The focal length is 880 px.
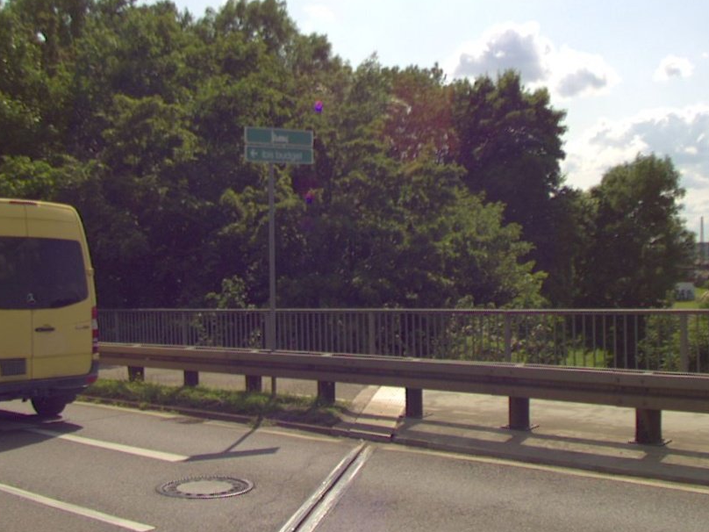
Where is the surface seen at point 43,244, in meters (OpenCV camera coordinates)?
(-3.41, -0.23, 9.38)

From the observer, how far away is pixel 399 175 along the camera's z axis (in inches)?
774

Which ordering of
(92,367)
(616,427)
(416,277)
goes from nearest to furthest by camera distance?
1. (616,427)
2. (92,367)
3. (416,277)

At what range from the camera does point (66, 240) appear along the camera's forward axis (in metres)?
9.54

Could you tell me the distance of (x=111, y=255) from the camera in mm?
10066

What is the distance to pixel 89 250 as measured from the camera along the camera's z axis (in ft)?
32.6

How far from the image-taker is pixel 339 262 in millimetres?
20643

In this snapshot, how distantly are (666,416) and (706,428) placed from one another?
107cm

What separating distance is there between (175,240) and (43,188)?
11.8 ft

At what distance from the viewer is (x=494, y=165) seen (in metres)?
53.0

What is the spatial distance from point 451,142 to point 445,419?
49.3 metres

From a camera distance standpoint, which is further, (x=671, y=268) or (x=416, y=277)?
(x=671, y=268)

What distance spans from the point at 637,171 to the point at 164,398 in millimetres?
63457

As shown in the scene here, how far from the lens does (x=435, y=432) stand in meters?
9.16

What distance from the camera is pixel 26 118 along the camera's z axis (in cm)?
2276

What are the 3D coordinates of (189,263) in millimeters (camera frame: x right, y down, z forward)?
(-3967, -51, 20875)

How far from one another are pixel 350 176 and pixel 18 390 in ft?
47.8

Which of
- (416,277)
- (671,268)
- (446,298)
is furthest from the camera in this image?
(671,268)

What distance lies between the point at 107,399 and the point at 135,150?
505 inches

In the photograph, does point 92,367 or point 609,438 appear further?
point 92,367

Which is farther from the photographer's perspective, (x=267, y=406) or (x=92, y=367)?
(x=267, y=406)

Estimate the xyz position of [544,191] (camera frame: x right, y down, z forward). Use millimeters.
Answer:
(11020, -4185, 52249)

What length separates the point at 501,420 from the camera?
9742mm
